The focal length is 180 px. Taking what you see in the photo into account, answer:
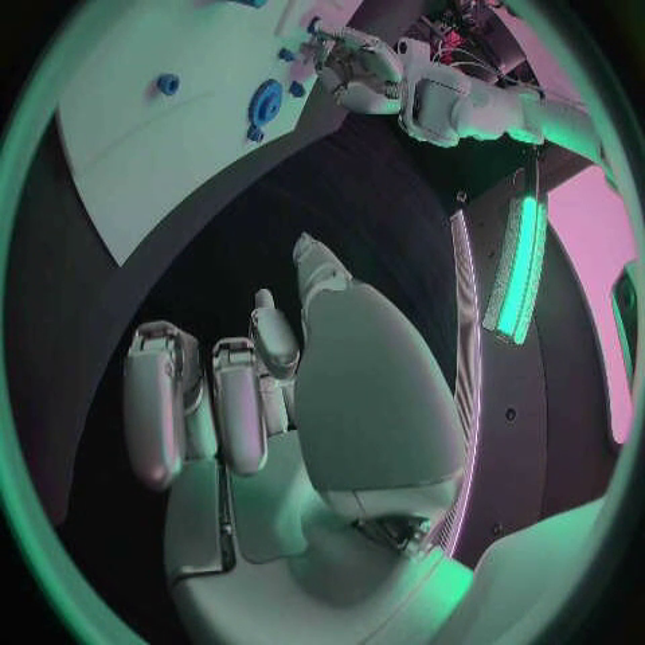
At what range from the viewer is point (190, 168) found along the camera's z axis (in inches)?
6.23

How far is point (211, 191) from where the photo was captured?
0.245m

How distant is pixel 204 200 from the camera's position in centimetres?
24.2

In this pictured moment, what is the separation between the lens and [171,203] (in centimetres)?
16.4

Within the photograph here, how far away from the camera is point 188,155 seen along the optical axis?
0.466 feet
